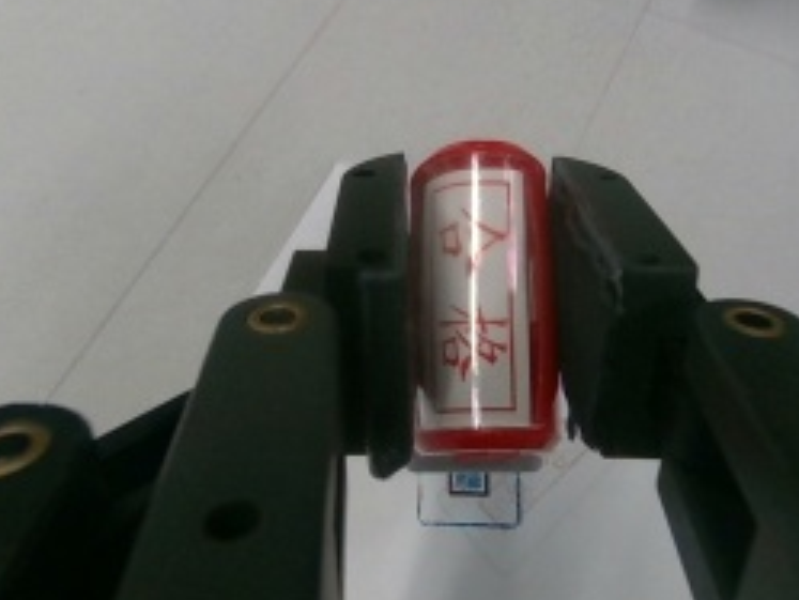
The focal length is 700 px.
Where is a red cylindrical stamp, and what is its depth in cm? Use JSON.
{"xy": [479, 194], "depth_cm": 10.6}
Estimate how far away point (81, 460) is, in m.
0.062
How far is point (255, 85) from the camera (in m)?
0.216
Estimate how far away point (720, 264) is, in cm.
19.3
